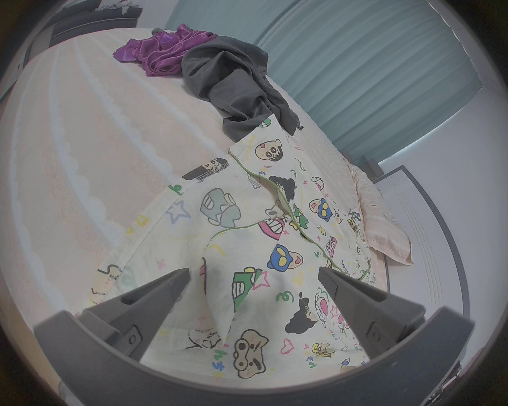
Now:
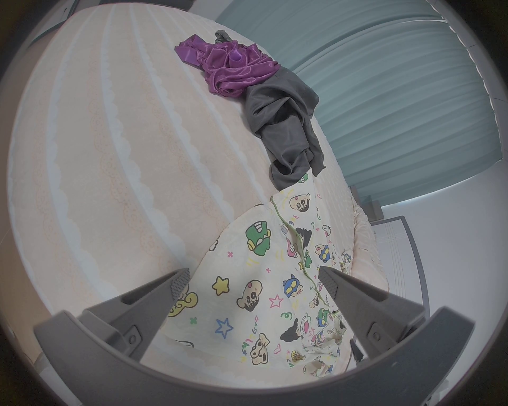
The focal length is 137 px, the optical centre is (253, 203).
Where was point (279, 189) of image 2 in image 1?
[236, 140]
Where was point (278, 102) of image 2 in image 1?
[214, 59]
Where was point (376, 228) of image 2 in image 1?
[379, 185]
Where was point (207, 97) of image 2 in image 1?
[143, 79]
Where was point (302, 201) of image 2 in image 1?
[273, 149]
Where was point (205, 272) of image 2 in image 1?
[130, 240]
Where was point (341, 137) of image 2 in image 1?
[318, 104]
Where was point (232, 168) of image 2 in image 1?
[170, 126]
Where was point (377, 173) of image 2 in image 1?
[363, 130]
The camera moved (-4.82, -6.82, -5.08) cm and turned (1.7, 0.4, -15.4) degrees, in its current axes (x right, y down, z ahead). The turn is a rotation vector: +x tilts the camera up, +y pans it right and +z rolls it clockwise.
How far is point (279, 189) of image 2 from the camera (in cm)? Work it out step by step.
In image 1: (236, 140)
Lens distortion: small
Without the rotation = (236, 140) rotated by (-1.7, -0.4, 15.4) degrees = (252, 142)
Disparity in y = 142 − 189 = -47 px
Pixels from centre = 142 − 203 = -61 px
Depth = (focal length × move down − pixels from centre × move ahead) ÷ disparity = (137 × (-6.82) − (-61) × (-5.08)) ÷ (-47) = (-934.34 − 309.88) ÷ (-47) = -1244.22 ÷ (-47) = 26.5 cm
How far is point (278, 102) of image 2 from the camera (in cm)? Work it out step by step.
In image 1: (214, 59)
Lens distortion: too large to triangulate
Depth ≈ 22.1 cm
